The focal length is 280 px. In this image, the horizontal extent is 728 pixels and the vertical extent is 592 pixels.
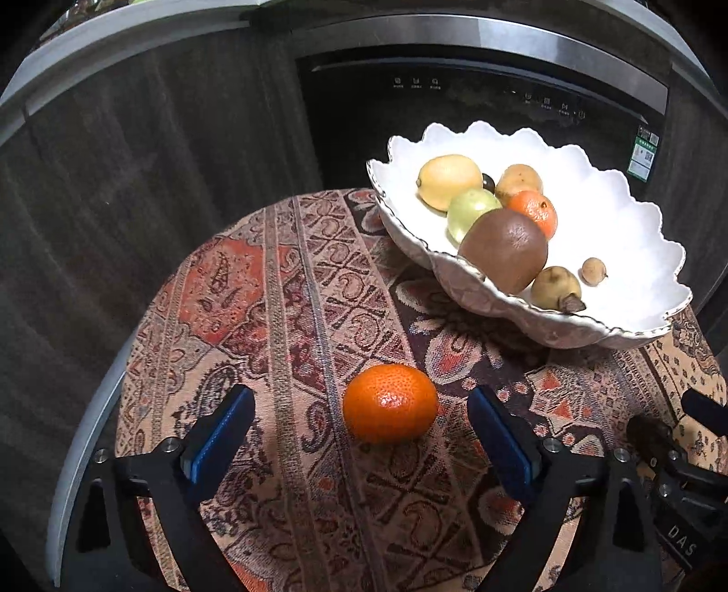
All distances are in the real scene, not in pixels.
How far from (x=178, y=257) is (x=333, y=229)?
0.236 meters

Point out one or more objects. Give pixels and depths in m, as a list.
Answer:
- loose tangerine (391, 404): 0.115 m

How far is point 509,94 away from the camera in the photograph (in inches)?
10.15

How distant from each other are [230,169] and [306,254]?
25.4 cm

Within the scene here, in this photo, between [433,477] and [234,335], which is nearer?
[433,477]

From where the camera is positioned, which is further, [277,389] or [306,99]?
[306,99]

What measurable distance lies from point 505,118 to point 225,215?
1.452 feet

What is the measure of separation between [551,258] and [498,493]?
18.9 cm

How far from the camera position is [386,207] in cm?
15.1

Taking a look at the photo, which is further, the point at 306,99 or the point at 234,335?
the point at 306,99

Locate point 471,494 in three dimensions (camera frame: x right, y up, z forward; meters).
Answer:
(0.058, -0.096, 0.115)

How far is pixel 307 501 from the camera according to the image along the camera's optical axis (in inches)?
4.78

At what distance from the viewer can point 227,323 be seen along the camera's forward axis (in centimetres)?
20.3

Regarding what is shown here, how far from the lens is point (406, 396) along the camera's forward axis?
0.116 m

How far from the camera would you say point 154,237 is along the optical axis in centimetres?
28.0

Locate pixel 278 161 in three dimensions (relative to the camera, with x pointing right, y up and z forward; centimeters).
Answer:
(-15.2, 27.4, 45.4)

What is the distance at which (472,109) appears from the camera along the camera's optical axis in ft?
0.991

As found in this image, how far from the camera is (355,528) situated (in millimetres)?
111
